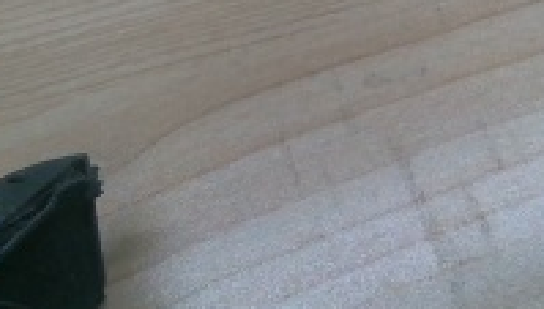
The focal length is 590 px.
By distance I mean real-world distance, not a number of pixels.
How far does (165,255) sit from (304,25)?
0.052 m

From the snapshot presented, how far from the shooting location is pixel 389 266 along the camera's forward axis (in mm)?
97

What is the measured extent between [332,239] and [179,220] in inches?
1.04

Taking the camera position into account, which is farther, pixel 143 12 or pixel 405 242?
pixel 143 12

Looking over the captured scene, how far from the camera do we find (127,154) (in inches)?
4.31

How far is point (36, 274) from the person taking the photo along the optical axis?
73 millimetres

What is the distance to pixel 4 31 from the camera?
0.123m

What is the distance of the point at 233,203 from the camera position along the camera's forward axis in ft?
0.340

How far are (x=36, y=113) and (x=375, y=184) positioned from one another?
6.5cm

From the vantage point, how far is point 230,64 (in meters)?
0.116

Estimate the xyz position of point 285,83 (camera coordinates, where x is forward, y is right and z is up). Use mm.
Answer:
(113, 3, 14)

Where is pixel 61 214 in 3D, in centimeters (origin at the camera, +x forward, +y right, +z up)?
(7.7, -2.6, -0.8)

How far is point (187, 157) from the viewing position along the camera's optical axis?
0.355ft

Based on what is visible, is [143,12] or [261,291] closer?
[261,291]

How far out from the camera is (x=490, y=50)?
11.2 cm

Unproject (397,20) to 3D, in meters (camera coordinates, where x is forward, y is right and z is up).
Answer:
(0.117, 0.025, 0.027)

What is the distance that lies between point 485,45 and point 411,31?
1.5cm

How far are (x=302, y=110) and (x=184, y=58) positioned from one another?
2.6 cm

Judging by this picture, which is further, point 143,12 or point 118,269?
point 143,12

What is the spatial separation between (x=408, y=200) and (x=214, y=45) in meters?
0.049

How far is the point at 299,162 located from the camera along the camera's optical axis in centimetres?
10.6
